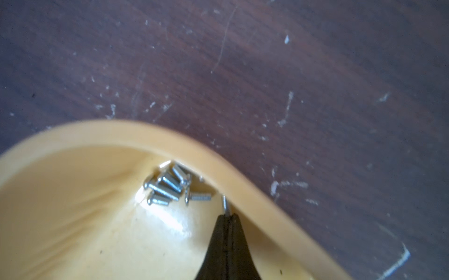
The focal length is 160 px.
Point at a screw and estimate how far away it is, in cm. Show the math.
Location: (155, 198)
Edges: (148, 196), (167, 205)
Size in pixels = sqrt((167 - 148)^2 + (205 - 196)^2) = 21 px
Physical size ≈ 1.3 cm
Depth = focal length * physical size / size in pixels = 160 * 1.3 / 21 = 9.9 cm
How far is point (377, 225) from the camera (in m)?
0.10
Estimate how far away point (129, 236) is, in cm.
10.5
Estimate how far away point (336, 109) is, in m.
0.10
